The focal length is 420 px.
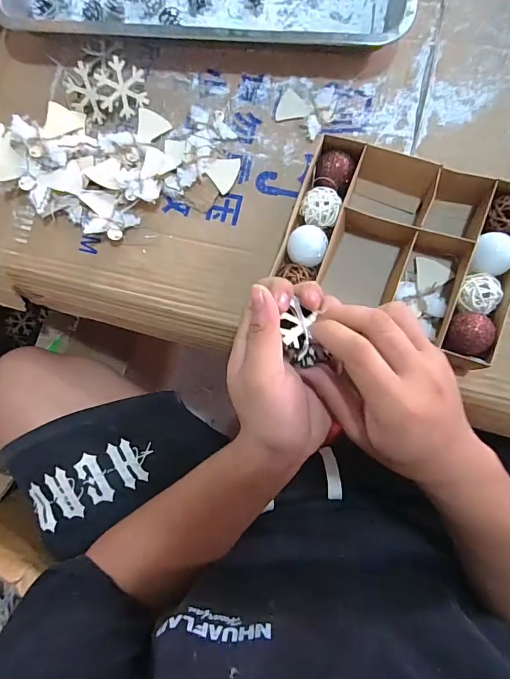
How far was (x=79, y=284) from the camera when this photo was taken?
1.490ft

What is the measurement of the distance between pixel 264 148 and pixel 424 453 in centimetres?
34.5

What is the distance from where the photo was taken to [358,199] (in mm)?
427

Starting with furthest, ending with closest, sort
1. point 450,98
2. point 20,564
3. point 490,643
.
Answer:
point 20,564, point 450,98, point 490,643

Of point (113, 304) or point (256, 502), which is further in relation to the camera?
point (113, 304)

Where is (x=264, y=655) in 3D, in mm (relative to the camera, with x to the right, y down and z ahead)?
(6, 193, 251)

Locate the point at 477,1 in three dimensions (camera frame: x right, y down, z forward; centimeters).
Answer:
(23.0, -35.0, 43.8)

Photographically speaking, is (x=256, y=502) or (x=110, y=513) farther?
(x=110, y=513)

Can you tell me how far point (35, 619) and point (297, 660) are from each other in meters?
0.19

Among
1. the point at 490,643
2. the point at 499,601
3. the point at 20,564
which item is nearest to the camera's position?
the point at 490,643

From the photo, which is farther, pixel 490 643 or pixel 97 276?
pixel 97 276

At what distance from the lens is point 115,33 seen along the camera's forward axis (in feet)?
1.57

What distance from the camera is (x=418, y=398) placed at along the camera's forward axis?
249 millimetres

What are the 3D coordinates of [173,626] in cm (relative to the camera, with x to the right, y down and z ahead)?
(-5.2, 18.4, 26.4)

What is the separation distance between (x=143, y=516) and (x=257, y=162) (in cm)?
36.4

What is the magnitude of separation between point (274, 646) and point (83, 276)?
0.38 m

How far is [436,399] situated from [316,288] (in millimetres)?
116

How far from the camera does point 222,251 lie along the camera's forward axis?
0.43 metres

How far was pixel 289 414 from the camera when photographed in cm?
26.8

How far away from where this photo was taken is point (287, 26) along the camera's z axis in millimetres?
459

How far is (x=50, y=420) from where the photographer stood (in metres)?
0.48

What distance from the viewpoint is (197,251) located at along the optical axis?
437 millimetres

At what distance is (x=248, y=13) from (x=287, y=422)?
0.46m
